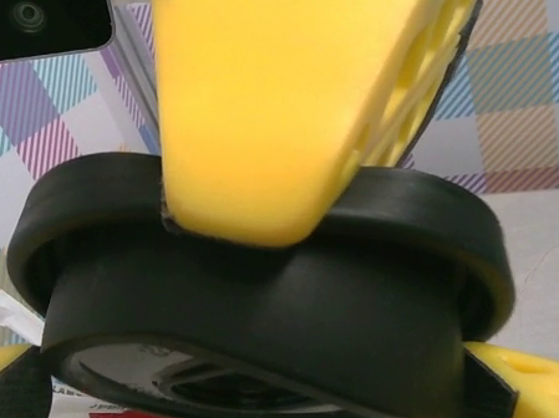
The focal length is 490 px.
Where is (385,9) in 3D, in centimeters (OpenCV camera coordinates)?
(1.1, -2.1, 5.0)

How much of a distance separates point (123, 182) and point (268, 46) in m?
0.025

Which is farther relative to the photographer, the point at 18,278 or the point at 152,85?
the point at 152,85

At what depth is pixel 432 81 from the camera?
0.086 metres

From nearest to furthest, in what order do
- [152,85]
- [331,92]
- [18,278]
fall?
[331,92], [18,278], [152,85]

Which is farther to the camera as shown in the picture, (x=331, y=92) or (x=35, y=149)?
(x=35, y=149)

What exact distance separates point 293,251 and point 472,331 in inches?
1.78

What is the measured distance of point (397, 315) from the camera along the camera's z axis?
6.7 cm

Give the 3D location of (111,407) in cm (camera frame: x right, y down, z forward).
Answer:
(-11.6, 13.7, 33.4)

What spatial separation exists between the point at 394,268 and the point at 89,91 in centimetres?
70.3

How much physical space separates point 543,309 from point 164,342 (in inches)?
18.77

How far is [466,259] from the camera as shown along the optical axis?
6.6 centimetres

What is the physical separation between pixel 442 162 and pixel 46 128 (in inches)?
21.26

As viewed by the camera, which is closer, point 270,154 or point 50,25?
point 270,154

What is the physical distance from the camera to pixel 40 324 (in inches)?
15.23

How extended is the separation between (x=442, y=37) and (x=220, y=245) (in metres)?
0.045

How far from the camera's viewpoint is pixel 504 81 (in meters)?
0.613

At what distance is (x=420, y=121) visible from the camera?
9.5cm

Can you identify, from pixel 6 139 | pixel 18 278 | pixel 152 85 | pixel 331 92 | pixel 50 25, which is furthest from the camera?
pixel 152 85

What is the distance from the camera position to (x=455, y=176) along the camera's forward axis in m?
0.707

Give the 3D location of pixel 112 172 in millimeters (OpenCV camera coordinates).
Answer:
(-22, -5, 62)

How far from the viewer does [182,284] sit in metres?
0.060

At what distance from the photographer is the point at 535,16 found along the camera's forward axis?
22.14 inches
